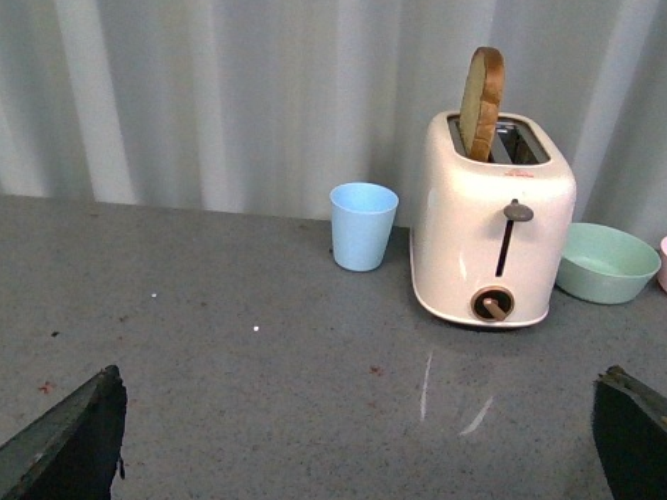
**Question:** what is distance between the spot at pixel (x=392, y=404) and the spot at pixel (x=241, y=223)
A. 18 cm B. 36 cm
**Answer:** B. 36 cm

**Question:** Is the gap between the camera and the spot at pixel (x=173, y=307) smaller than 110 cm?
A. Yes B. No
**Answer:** A. Yes

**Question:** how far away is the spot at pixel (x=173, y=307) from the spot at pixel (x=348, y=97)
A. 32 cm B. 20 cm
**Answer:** A. 32 cm

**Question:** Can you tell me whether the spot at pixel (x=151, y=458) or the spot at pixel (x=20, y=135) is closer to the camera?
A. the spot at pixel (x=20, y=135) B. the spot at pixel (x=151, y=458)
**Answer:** B. the spot at pixel (x=151, y=458)

